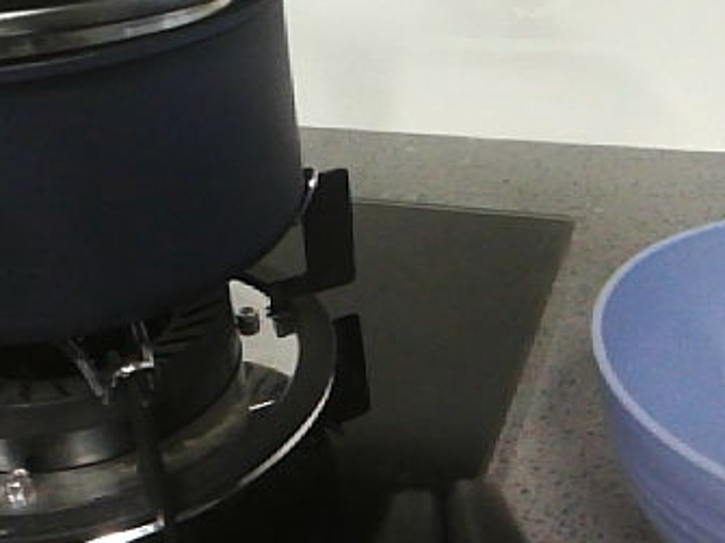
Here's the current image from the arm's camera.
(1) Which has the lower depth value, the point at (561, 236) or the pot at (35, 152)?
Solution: pot at (35, 152)
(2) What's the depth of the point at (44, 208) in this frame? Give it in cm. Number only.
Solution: 28.9
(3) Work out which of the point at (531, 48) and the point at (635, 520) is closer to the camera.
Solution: point at (635, 520)
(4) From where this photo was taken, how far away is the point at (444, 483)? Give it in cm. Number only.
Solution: 33.6
